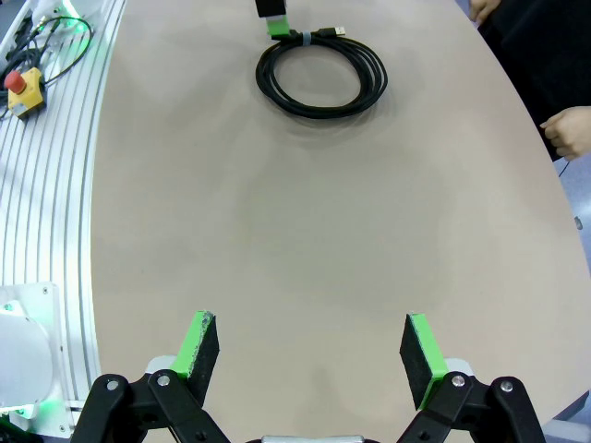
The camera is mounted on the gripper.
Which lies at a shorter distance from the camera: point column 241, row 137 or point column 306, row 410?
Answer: point column 306, row 410
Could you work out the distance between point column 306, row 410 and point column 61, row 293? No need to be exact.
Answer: approx. 40 cm
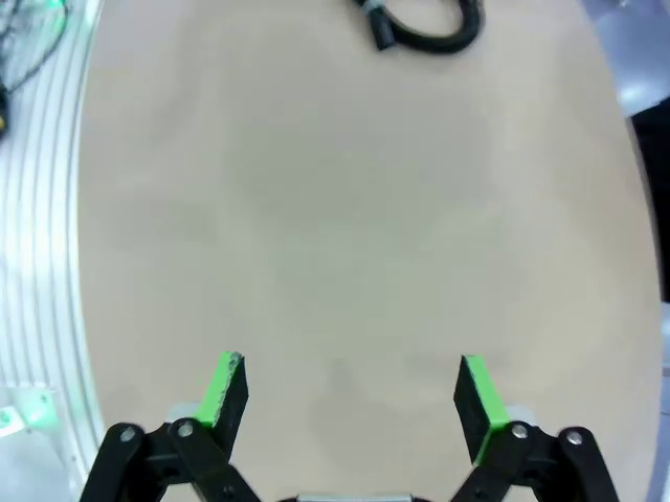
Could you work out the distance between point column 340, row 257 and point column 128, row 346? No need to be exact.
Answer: approx. 18 cm
